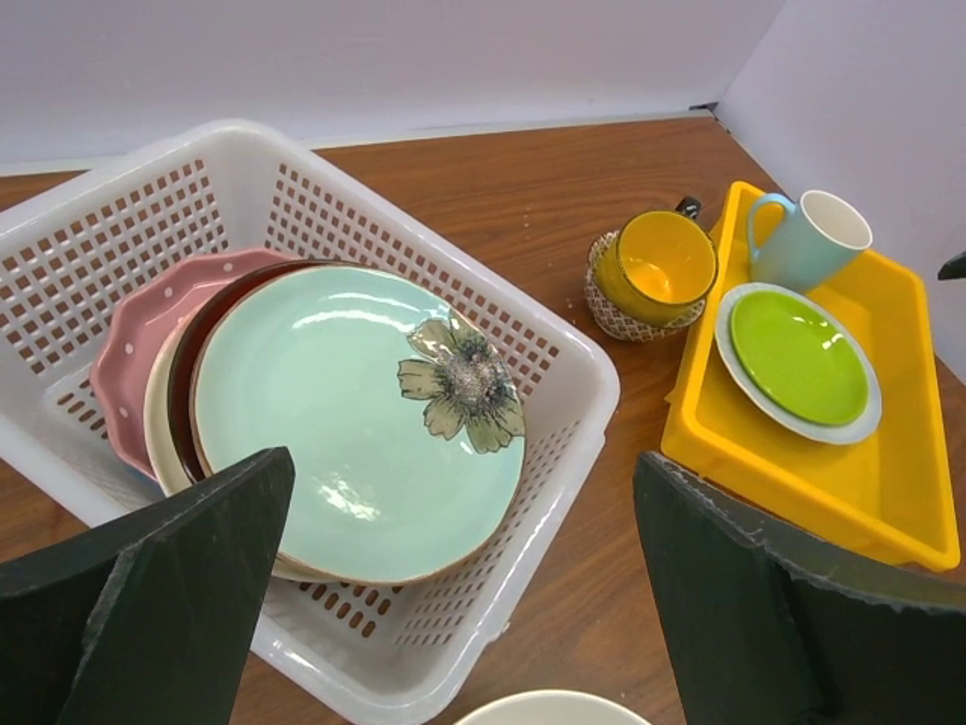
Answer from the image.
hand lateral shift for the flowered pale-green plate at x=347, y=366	3.1in to the left
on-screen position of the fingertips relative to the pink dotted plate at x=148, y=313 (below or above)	below
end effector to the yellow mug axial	13.3in
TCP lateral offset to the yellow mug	6.2in to the right
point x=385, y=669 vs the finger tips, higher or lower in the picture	lower
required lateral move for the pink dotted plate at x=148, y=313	left
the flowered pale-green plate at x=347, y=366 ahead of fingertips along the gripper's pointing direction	6.4in
